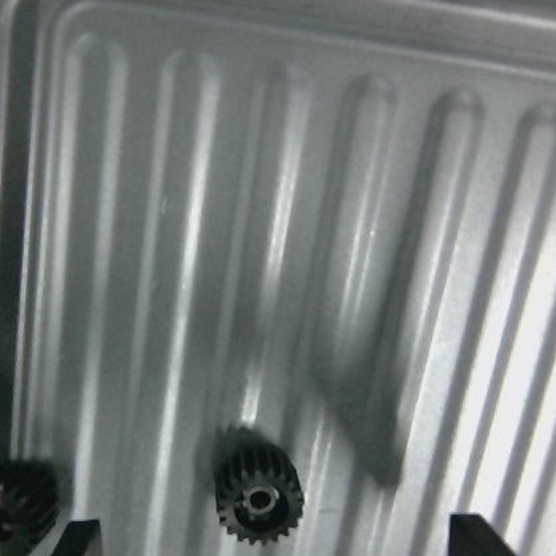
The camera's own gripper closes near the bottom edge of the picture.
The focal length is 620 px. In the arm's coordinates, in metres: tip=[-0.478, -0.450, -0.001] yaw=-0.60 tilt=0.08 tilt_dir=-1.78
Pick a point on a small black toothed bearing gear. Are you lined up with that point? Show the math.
Small black toothed bearing gear: pixel (257, 484)
Going straight down, the gripper lands at: (271, 535)
Gap right in the image ≈ -0.005 m
Gap up in the image ≈ 0.017 m
Image right, in the arm's axes = (cos(yaw), sin(yaw)) = (cos(-0.60), sin(-0.60)) = (0.825, -0.565)
Image up, in the arm's axes = (-sin(yaw), cos(yaw)) = (0.565, 0.825)
Move = gap right × image right + gap up × image up = -0.005 × (0.825, -0.565) + 0.017 × (0.565, 0.825) = (0.005, 0.017) m
Target = tip + move = (-0.478, -0.450) + (0.005, 0.017) = (-0.473, -0.433) m
Distance to move = √(0.005² + 0.017²) = 0.018 m
Lined up (within 0.02 m)? 0.018 < 0.02, so yes
